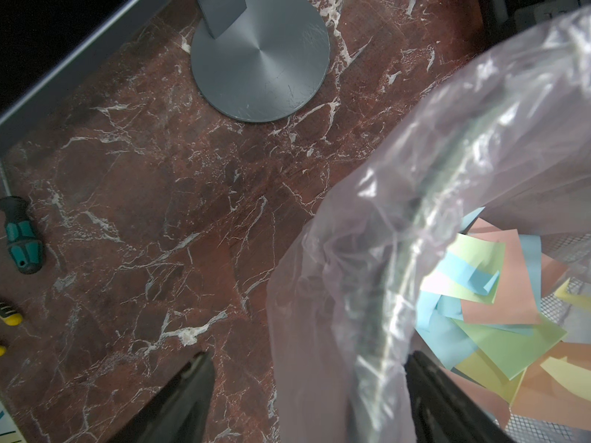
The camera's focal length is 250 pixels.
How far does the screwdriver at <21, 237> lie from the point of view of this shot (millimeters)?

333 millimeters.

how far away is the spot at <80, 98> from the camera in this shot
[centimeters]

38.0 centimeters.

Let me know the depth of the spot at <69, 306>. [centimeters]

34.3 centimeters.

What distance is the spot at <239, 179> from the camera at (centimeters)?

34.7 centimeters.

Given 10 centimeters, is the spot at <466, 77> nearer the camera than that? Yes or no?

Yes.

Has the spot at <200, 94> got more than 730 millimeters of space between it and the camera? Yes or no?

No.

